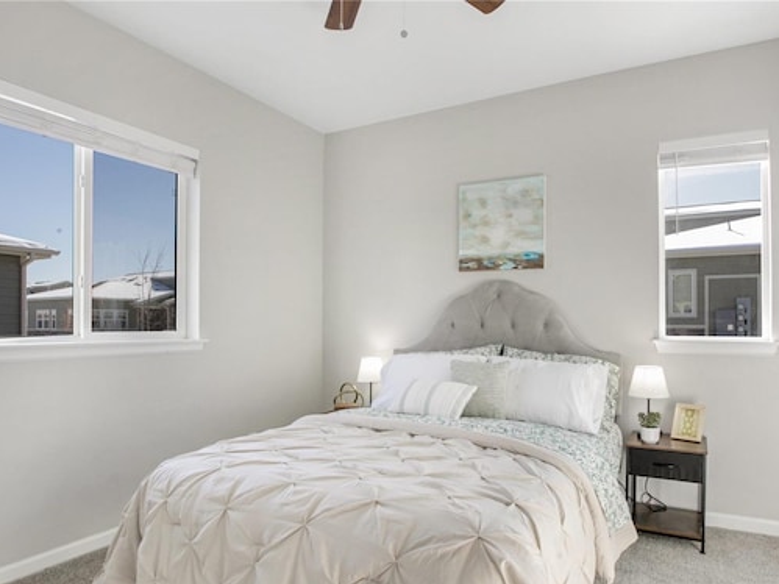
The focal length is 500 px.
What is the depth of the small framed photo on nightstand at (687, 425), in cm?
285.7
